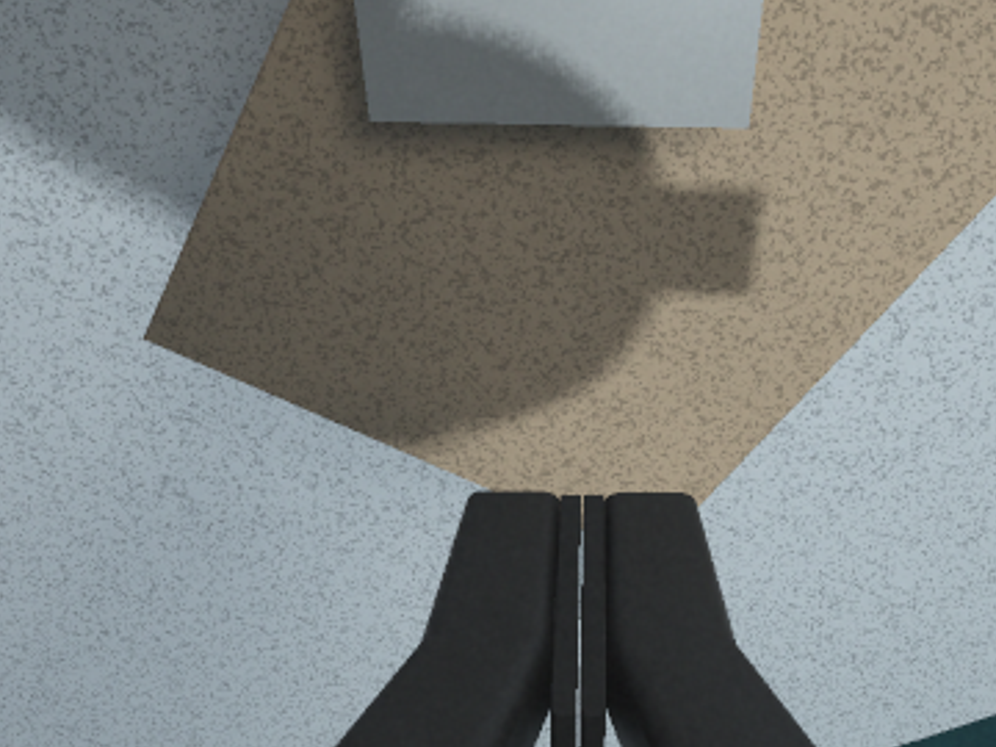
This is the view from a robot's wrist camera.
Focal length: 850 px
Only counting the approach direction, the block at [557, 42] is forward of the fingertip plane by 0.060 m.
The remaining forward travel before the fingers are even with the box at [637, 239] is 0.071 m.
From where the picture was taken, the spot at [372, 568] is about 0.319 m away.
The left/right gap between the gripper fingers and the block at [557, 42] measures 0.004 m left.
